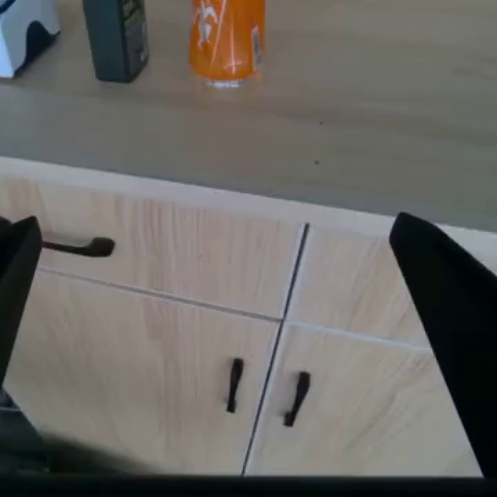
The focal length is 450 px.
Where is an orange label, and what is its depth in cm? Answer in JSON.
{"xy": [229, 20], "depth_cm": 36.3}
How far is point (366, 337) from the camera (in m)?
0.438
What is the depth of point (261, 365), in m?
0.521
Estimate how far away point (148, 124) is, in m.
0.394
